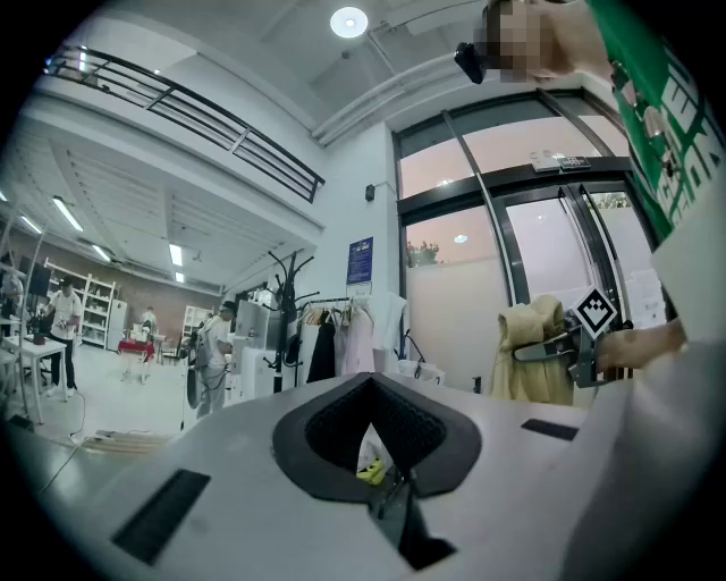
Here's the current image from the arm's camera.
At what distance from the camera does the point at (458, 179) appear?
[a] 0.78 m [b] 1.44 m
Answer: b
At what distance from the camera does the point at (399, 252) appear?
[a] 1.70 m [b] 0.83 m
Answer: a
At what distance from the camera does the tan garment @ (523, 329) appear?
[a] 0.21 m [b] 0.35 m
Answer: a
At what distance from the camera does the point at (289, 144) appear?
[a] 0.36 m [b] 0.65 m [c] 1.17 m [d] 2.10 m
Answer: d
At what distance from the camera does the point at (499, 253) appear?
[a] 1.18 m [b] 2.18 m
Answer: a
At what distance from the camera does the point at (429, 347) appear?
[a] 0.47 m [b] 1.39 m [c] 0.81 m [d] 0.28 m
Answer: b
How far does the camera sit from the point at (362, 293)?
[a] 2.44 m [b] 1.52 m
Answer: b
